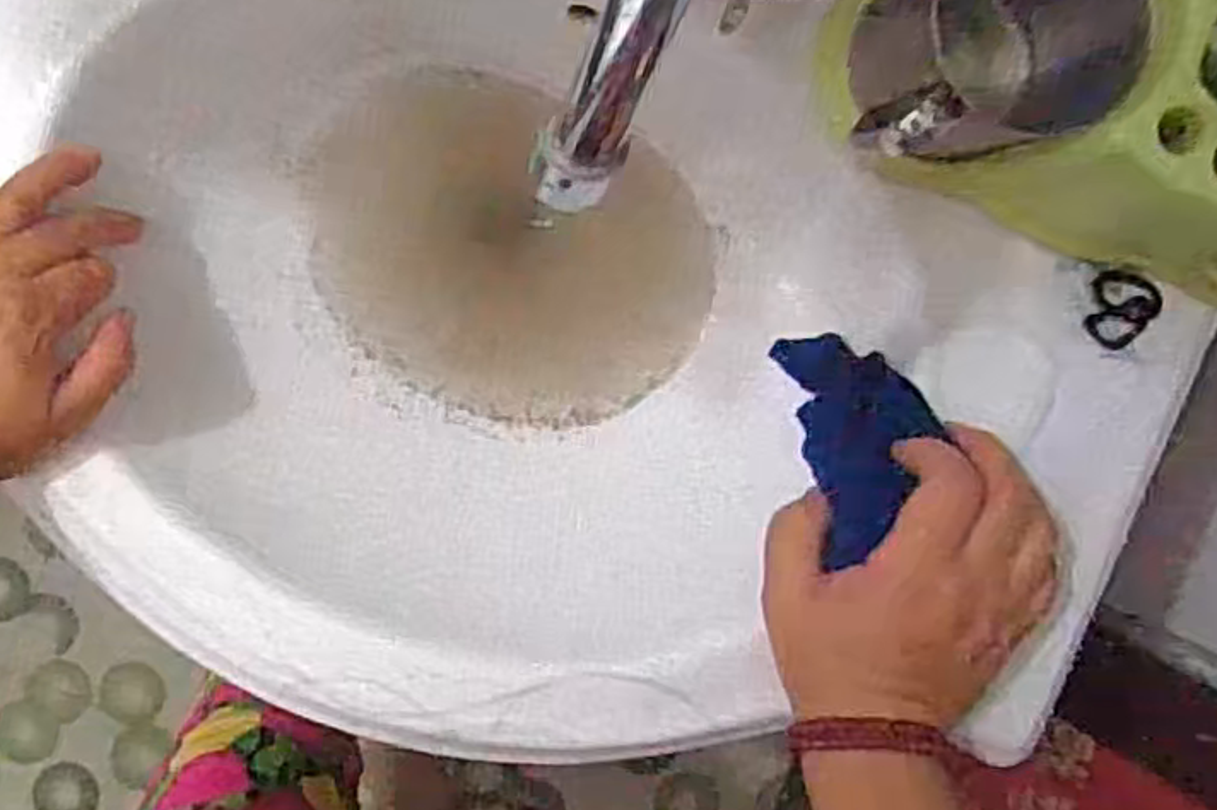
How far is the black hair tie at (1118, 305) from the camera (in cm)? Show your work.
Edges: (1118, 268), (1118, 352)
True size ~ 3.6 cm
Size in pixels = 352 - 268 = 84 px
Focal length ~ 1090 px
Distance from the camera = focal length * true size / size in pixels = 1090 * 3.6 / 84 = 46.7 cm
